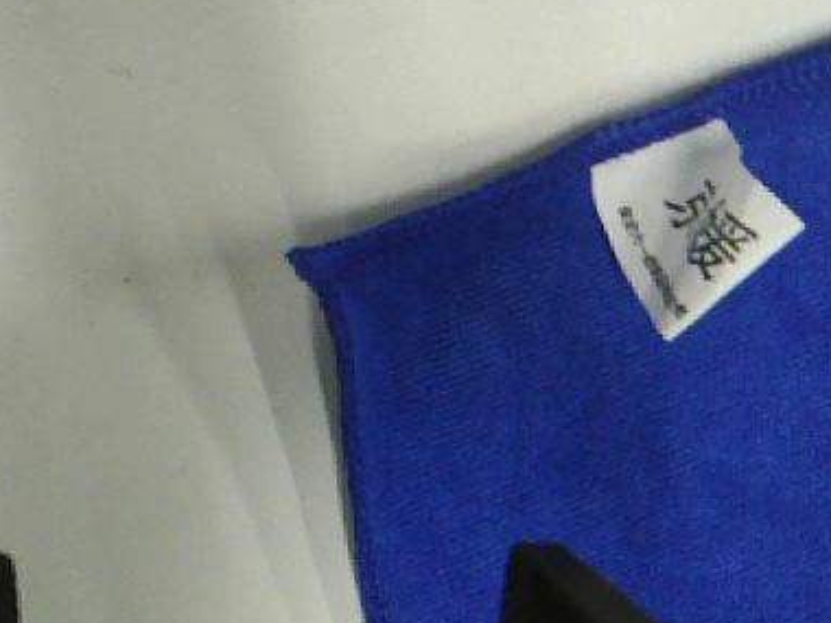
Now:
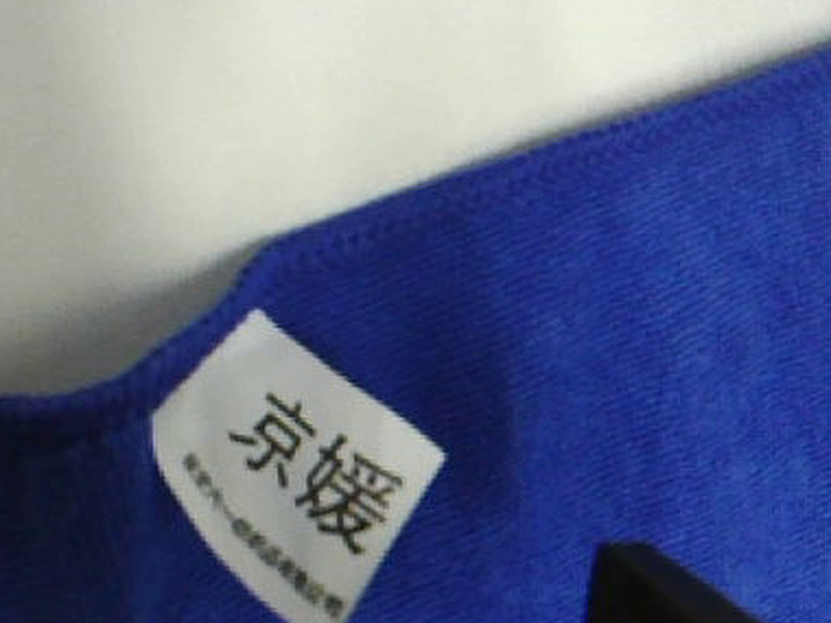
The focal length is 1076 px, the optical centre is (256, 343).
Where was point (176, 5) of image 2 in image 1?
out of view
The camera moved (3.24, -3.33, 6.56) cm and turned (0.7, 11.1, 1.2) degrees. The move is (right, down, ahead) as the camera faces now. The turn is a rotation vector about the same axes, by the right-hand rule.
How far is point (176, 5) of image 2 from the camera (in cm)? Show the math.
In image 1: out of view, so can't triangulate
Depth ≈ 13.1 cm
